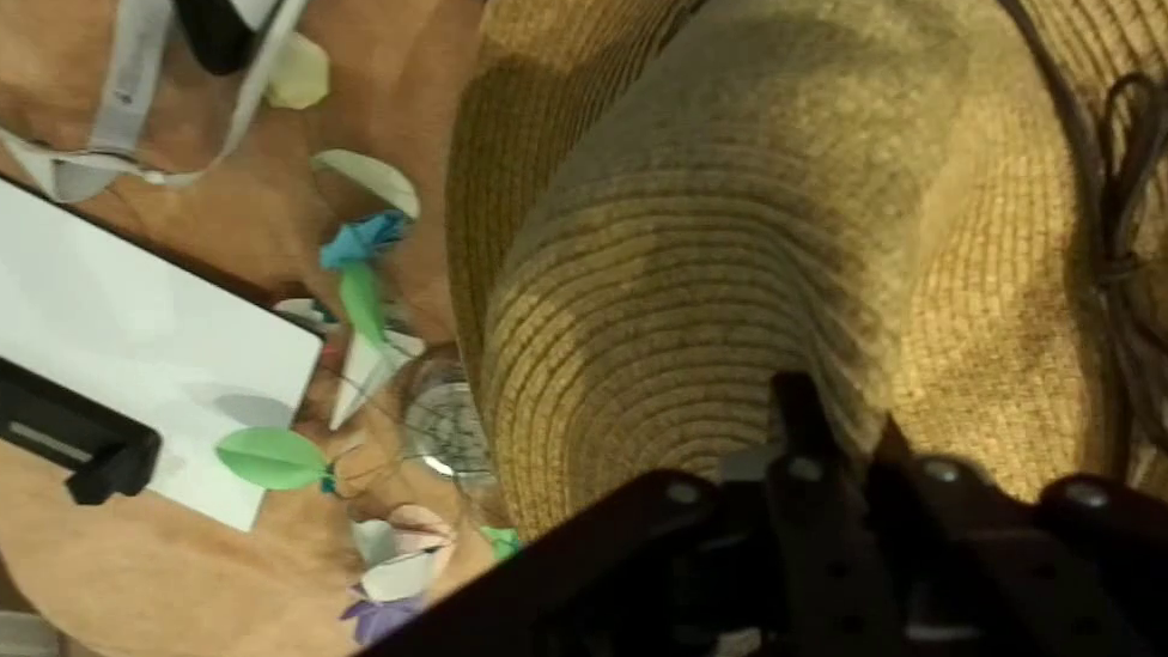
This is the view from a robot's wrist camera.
**If a level laser beam moves downward across the image from its top, which of the green leaf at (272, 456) or the tan woven straw sun hat does it cross first?**
the tan woven straw sun hat

**Which statement about distance from the camera is false: the green leaf is nearer or the tan woven straw sun hat is nearer?**
the green leaf is nearer

**Pushing it away from the image centre, which direction does the tan woven straw sun hat go: left or right?**
right

**If your eyes travel down the frame, which of the green leaf or the tan woven straw sun hat is the final one they meet?**
the green leaf

**Which side of the frame, left or right, would you cut away to lose the green leaf while keeping the tan woven straw sun hat?**
left

**If the green leaf gets picked up only if it is not farther from the camera than the tan woven straw sun hat, does the green leaf get picked up?**
no

